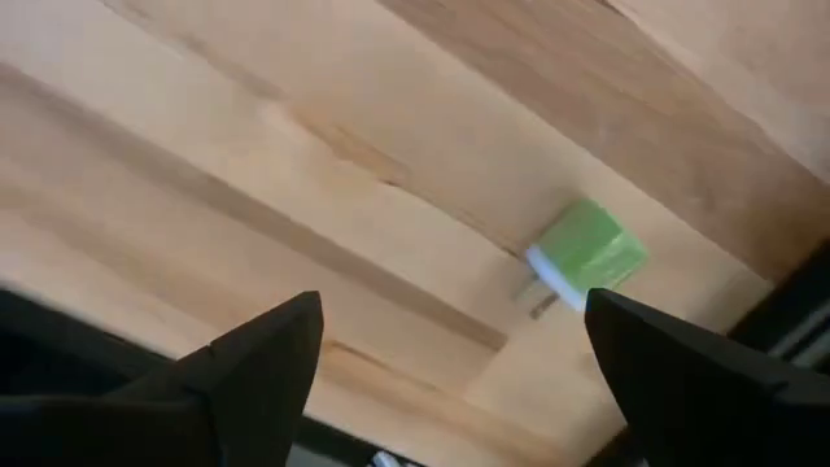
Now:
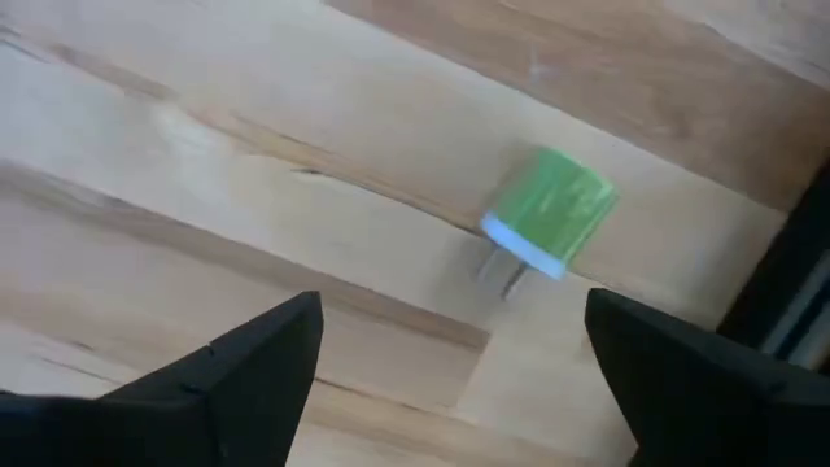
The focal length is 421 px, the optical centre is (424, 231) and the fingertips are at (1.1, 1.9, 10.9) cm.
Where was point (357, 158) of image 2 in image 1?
[429, 178]
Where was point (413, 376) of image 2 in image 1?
[435, 362]
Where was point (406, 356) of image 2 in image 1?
[433, 344]
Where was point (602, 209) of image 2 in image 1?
[630, 262]
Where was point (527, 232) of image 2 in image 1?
[564, 270]
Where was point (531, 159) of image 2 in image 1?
[578, 207]
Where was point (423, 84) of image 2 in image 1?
[502, 127]
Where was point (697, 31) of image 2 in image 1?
[743, 124]
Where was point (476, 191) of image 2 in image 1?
[527, 224]
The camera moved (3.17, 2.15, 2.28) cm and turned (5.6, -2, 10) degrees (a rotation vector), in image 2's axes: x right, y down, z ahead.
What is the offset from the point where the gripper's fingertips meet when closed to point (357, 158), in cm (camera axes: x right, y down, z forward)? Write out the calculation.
Match in image 1: (429, 178)
Lens distortion: small
Corrected for the turn = (429, 178) rotated by (-5.6, 2, -10) degrees = (438, 218)
Shift in x = 438 − 357 = 81 px
Pixels from centre = 438 − 424 = 14 px
Depth = (focal length × move right − pixels from centre × move ahead) / shift = (421 × 3.17 − 14 × 2.28) / 81 = (1334.57 − 31.92) / 81 = 1302.65 / 81 = 16.1 cm
Right of the camera = (x − centre x) × depth / focal length = (357 − 424) × 16.1 / 421 = -2.6 cm
Down from the camera = (y − centre y) × depth / focal length = (158 − 231) × 16.1 / 421 = -2.8 cm
From the fingertips = (right, down, depth) − fingertips = (-2.6, -2.8, 16.1) − (1.1, 1.9, 10.9) = (-3.7, -4.7, 5.2) cm
Would closing now pinch that exact spot? no
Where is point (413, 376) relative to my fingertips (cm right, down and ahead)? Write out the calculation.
Match in image 1: (435, 362)
Lens distortion: small
Corrected for the turn = (435, 362) rotated by (-5.6, 2, -10) degrees = (477, 403)
Shift in x = 477 − 413 = 64 px
Pixels from centre = 477 − 424 = 53 px
Depth = (focal length × move right − pixels from centre × move ahead) / shift = (421 × 3.17 − 53 × 2.28) / 64 = (1334.57 − 120.84) / 64 = 1213.73 / 64 = 19.0 cm
Right of the camera = (x − centre x) × depth / focal length = (413 − 424) × 19.0 / 421 = -0.5 cm
Down from the camera = (y − centre y) × depth / focal length = (376 − 231) × 19.0 / 421 = 6.5 cm
From the fingertips = (right, down, depth) − fingertips = (-0.5, 6.5, 19.0) − (1.1, 1.9, 10.9) = (-1.6, 4.6, 8.1) cm
Would closing now pinch that exact spot? no
